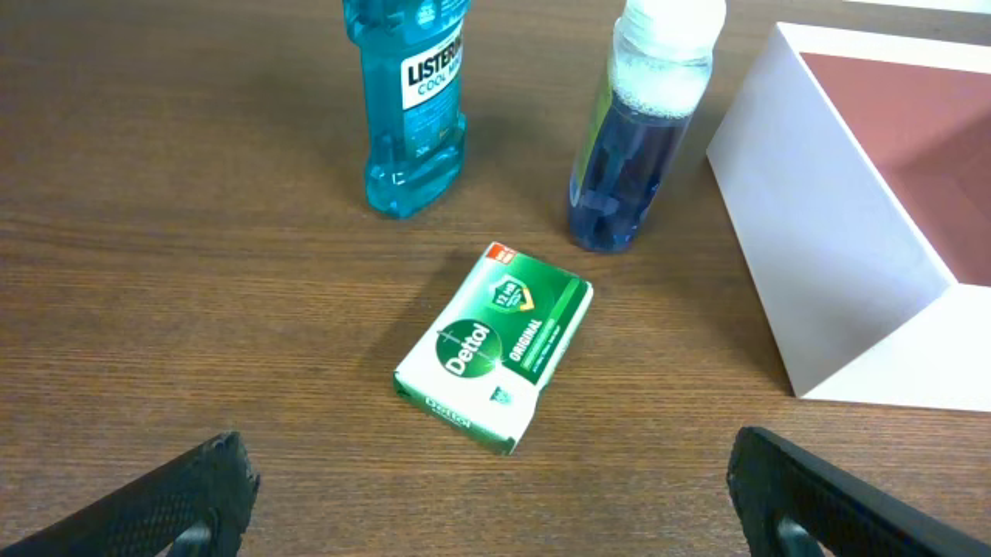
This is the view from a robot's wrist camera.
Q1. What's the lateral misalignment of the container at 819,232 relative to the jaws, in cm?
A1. right 15.1 cm

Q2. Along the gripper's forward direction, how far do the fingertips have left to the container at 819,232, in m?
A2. approx. 0.149 m

